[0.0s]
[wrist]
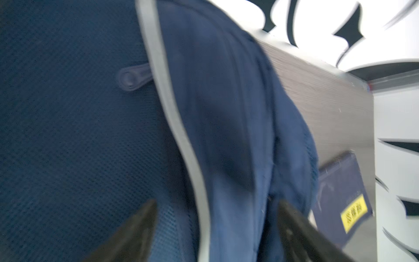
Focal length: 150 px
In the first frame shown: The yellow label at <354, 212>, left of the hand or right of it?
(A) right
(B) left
(A) right
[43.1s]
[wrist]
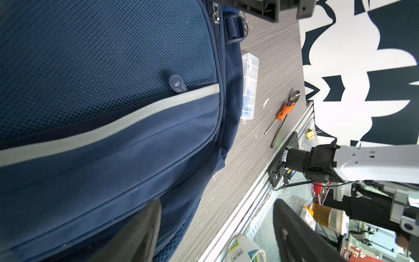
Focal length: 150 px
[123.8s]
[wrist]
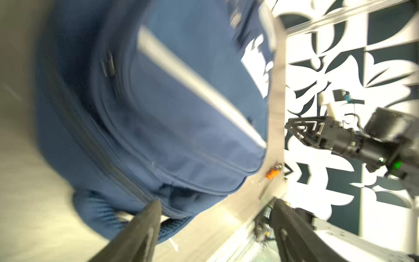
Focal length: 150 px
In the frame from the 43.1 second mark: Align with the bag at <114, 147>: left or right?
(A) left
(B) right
(A) left
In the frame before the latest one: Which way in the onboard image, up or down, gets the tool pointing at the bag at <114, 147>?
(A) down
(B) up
(B) up
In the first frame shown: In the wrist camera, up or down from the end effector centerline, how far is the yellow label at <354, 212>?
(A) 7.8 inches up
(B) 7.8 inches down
(B) 7.8 inches down
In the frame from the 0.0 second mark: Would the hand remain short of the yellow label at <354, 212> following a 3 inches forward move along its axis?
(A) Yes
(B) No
(A) Yes
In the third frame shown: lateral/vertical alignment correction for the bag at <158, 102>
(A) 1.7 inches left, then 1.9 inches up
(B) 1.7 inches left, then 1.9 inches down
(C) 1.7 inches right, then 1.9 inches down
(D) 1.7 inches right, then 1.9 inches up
(A) 1.7 inches left, then 1.9 inches up
